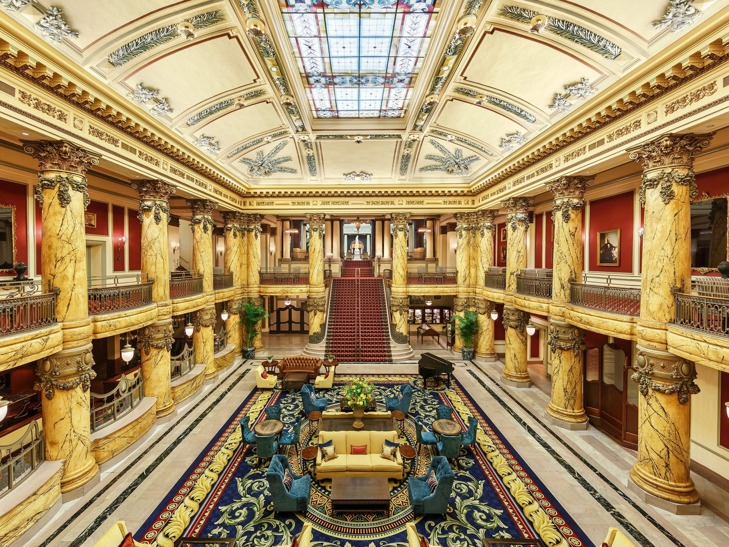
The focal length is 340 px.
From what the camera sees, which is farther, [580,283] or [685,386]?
[580,283]

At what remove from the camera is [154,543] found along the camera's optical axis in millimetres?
5411

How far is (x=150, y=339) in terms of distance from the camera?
9.37m

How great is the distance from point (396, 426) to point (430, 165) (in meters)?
10.7

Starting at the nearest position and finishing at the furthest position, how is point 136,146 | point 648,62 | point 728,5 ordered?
point 728,5 < point 648,62 < point 136,146

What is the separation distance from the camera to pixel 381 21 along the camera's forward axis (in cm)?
677

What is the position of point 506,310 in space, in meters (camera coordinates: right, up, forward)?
(5.26, -1.36, 12.47)

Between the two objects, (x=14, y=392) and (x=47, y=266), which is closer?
(x=47, y=266)

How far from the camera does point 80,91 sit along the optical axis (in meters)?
6.30

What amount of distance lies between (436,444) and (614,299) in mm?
5339

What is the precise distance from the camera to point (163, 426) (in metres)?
9.47

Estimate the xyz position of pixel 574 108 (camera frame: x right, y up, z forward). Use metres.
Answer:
(5.00, 3.91, 7.96)

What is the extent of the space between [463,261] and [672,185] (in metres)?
9.97

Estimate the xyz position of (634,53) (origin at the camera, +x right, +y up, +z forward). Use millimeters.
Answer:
(4884, 3975, 6061)

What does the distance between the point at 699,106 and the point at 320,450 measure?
939 centimetres

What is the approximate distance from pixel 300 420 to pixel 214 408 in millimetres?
3153

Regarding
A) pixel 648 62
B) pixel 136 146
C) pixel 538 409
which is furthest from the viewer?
pixel 538 409

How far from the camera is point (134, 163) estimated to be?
27.2ft

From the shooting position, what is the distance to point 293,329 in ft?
72.5

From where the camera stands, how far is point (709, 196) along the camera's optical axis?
23.7 ft

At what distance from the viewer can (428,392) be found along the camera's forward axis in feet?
39.1

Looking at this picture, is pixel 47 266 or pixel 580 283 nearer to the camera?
pixel 47 266

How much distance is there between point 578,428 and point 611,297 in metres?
4.01
